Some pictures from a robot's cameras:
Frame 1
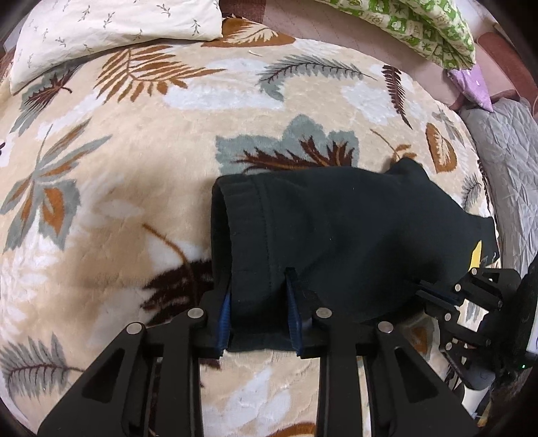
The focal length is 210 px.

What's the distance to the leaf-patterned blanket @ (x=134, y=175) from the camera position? Approx. 13.8 centimetres.
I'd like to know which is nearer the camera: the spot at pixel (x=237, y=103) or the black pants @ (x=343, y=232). The black pants @ (x=343, y=232).
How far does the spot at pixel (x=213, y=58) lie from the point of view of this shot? Approx. 19.8 centimetres.
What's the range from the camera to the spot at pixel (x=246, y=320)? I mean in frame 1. Approx. 11.1 centimetres.
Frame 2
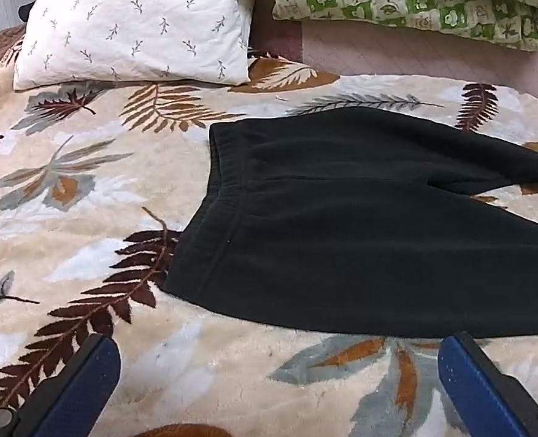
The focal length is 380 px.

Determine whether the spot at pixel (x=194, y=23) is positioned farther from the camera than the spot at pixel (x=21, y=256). Yes.
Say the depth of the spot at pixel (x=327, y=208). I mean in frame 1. Approx. 13.7 centimetres.
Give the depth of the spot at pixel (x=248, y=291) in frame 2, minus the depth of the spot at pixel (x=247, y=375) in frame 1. 13.8 centimetres.
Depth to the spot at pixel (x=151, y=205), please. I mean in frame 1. Approx. 13.5 centimetres.
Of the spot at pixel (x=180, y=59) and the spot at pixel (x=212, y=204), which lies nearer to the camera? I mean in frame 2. The spot at pixel (x=212, y=204).
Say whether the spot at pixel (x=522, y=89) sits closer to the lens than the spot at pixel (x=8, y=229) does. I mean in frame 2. No.
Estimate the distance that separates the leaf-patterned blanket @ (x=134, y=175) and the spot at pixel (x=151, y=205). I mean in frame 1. Approx. 3.2 centimetres.
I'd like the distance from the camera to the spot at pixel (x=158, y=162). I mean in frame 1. Approx. 14.6 centimetres.
